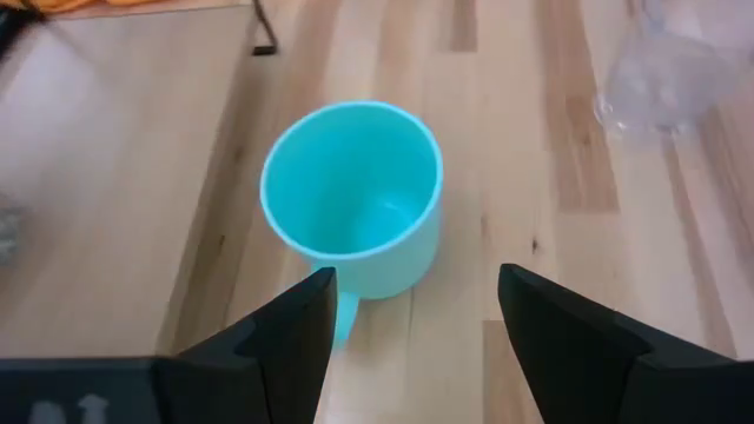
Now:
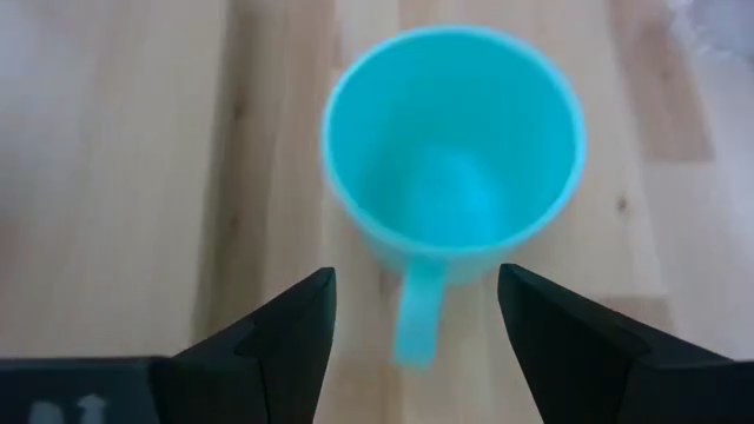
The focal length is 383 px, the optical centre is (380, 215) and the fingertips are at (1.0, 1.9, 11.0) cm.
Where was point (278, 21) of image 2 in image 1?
[277, 89]
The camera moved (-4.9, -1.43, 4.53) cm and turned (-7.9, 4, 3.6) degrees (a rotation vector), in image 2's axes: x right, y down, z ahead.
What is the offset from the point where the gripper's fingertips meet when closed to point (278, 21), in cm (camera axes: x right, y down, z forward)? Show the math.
Match in image 1: (277, 89)
Lens distortion: small
Corrected for the turn = (277, 89) rotated by (7.9, -4, -3.6) degrees = (231, 32)
Disparity in x = 231 − 278 = -47 px
Pixels from centre = 231 − 380 = -149 px
Depth = (focal length × move right − pixels from centre × move ahead) / disparity = (383 × (-4.9) − (-149) × 4.53) / (-47) = (-1876.7 − (-674.97)) / (-47) = -1201.73 / (-47) = 25.6 cm
Right of the camera = (x − centre x) × depth / focal length = (278 − 380) × 25.6 / 383 = -6.8 cm
Down from the camera = (y − centre y) × depth / focal length = (21 − 215) × 25.6 / 383 = -13.0 cm
Offset = (right, down, depth) − fingertips = (-6.8, -13.0, 25.6) − (1.0, 1.9, 11.0) = (-7.8, -14.9, 14.6) cm
Is that point where the fingertips would close? no
